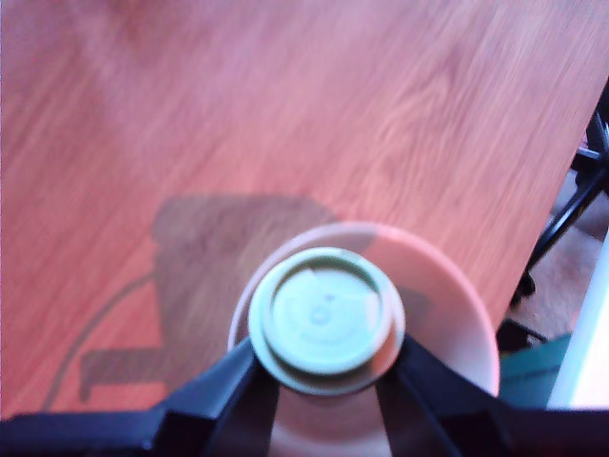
Who's closer to the camera, the surface at [513, 268] or the coffee capsule located at [324, 309]?
A) the surface at [513, 268]
B) the coffee capsule located at [324, 309]
Answer:
B
Range to the surface at [260, 89]?
A) 0.253 meters
B) 0.169 meters
C) 0.564 meters
D) 0.378 meters
Answer:
A
What's the distance to the surface at [148, 340] from the camera position?
A) 0.204 meters
B) 0.132 meters
C) 0.086 meters
Answer:
A
what's the real distance the surface at [260, 89] to the coffee capsule located at [324, 309]
A) 0.413 meters
B) 0.126 meters
C) 0.278 meters
D) 0.187 meters
Answer:
D
Determine whether the surface at [500, 267] is located at a distance greater than 0.54 meters from the camera.
A) No
B) Yes
Answer:
A
depth from camera for the surface at [238, 407]
A) 0.359 meters
B) 0.224 meters
C) 0.139 meters
D) 0.087 meters
Answer:
D
Checking: how far is the surface at [500, 267] from the surface at [355, 344]?
A) 0.269 meters
B) 0.093 meters
C) 0.054 meters
D) 0.158 meters
Answer:
D
